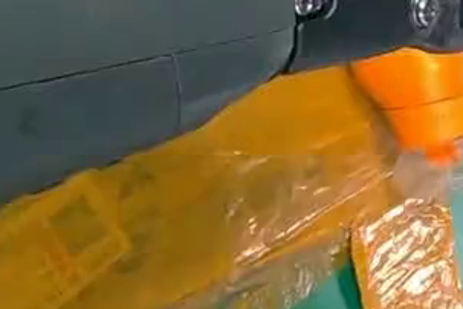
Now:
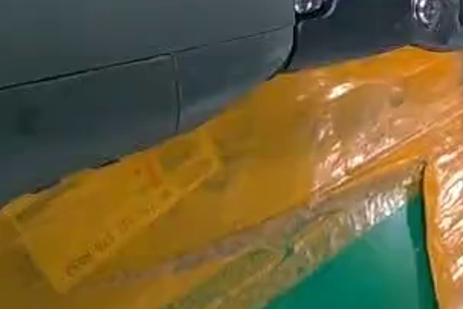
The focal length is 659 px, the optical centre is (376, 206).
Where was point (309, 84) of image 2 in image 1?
[218, 162]
